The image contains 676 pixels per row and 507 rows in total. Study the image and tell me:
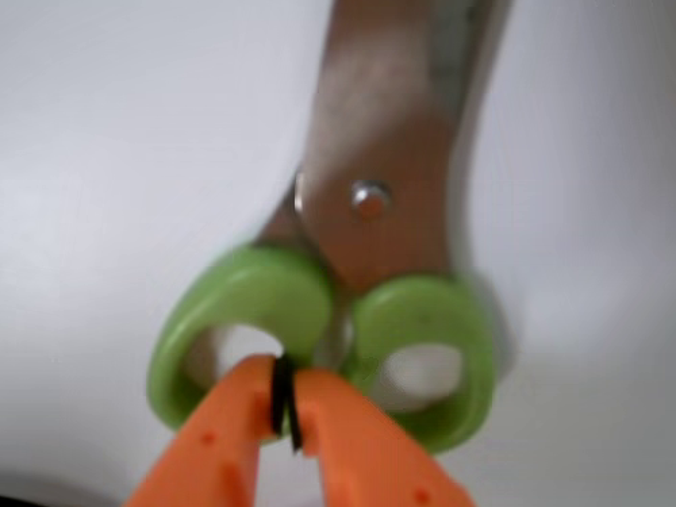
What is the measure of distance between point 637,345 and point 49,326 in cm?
9.6

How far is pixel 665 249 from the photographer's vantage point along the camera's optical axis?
0.226 ft

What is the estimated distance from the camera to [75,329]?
0.075 meters

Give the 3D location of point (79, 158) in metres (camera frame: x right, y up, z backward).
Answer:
(-0.033, 0.012, -0.058)

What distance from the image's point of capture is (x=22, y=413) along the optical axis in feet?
0.287

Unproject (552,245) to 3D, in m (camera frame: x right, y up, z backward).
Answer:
(0.031, 0.001, -0.067)

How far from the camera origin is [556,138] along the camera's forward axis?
0.061 metres

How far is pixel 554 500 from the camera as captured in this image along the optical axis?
0.347 ft

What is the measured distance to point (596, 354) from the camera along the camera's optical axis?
0.256 feet

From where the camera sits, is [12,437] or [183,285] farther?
[12,437]

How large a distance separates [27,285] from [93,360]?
0.017 meters

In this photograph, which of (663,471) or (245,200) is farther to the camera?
(663,471)

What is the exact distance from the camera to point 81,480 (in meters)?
0.102

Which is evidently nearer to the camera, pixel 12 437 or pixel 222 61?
pixel 222 61

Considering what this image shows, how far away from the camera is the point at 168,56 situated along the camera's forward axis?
52mm

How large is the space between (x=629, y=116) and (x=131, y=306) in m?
0.076

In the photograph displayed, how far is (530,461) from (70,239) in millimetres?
95

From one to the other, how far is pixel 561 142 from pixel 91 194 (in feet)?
0.205

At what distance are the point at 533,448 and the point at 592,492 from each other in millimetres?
25

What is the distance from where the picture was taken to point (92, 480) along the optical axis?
10.2 centimetres

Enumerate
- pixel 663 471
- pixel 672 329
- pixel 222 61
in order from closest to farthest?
pixel 222 61
pixel 672 329
pixel 663 471

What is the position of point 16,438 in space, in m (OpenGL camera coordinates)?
(-0.065, -0.037, -0.092)

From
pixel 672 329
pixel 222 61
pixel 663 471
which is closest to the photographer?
pixel 222 61
